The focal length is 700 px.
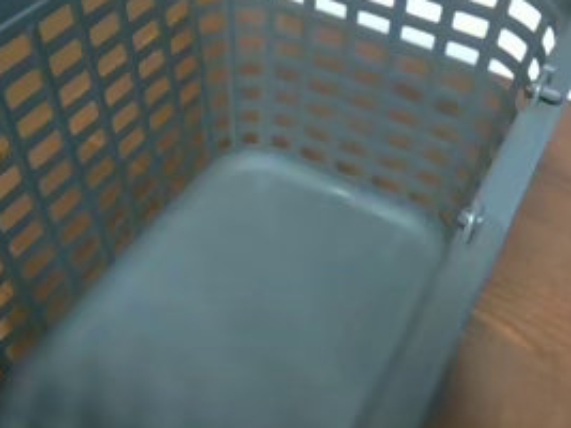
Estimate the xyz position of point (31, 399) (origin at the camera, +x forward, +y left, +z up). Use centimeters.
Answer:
(48.0, 17.4, -12.7)

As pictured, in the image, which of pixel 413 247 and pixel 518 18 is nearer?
pixel 518 18

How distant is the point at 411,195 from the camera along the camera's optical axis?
0.60 meters

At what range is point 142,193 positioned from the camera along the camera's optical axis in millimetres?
561

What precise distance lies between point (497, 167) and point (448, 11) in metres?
0.23

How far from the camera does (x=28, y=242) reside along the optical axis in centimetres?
47.3

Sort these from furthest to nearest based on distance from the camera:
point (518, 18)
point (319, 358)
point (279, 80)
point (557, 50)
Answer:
point (279, 80) → point (319, 358) → point (518, 18) → point (557, 50)

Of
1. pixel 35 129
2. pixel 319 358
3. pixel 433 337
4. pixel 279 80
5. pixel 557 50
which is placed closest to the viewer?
pixel 433 337

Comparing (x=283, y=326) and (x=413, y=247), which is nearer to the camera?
(x=283, y=326)

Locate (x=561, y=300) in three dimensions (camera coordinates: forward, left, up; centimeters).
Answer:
(57.1, -23.3, -7.3)

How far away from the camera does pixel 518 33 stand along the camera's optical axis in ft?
1.51

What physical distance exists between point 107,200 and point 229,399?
17.1cm

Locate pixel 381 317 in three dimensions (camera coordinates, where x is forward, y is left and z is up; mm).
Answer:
(536, -75, -81)

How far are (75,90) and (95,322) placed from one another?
16.9cm

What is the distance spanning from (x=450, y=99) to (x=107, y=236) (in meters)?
0.28

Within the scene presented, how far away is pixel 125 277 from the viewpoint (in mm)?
555

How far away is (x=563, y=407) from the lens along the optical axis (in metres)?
0.50

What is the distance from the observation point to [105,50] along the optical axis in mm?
473

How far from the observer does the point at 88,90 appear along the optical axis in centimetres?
46.9

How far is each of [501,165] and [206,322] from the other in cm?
30.3

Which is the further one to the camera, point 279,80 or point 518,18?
point 279,80

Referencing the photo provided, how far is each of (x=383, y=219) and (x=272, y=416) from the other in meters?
0.21

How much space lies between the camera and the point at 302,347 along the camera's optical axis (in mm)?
517
